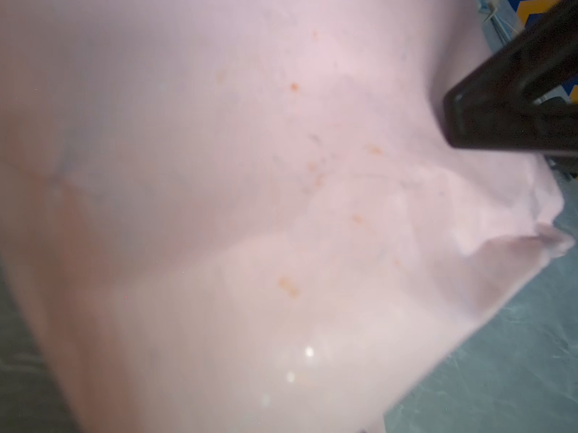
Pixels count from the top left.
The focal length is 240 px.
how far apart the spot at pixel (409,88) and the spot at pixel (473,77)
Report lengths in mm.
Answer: 16
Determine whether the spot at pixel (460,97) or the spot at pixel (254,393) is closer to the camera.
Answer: spot at pixel (254,393)
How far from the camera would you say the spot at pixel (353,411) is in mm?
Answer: 51
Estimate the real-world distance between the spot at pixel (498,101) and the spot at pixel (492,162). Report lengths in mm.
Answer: 16
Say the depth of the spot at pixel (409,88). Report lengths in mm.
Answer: 62
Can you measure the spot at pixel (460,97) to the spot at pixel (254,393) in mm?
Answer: 80
